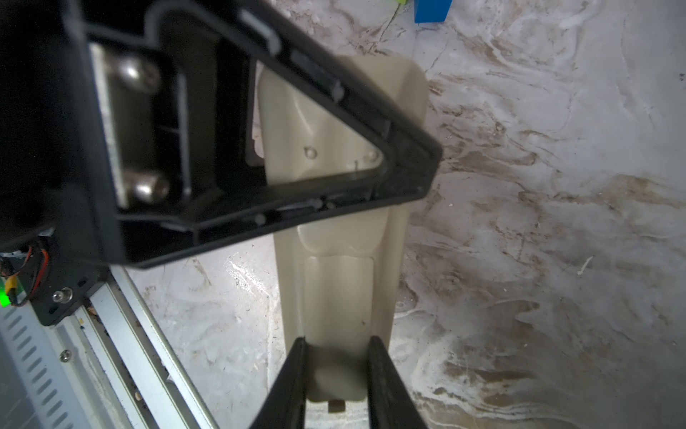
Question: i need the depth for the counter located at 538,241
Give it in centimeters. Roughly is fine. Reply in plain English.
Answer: Maybe 20 cm.

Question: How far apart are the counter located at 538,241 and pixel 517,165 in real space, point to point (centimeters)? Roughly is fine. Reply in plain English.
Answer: Approximately 6 cm.

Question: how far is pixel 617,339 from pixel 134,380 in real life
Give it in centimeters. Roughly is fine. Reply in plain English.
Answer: About 40 cm, straight-line.

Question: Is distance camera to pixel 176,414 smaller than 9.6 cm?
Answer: No.

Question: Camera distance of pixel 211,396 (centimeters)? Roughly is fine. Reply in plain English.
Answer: Roughly 21 cm.

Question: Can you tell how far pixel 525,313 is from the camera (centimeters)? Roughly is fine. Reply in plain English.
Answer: 19 cm from the camera.

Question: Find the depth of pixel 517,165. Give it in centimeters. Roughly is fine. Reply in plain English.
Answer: Depth: 21 cm.

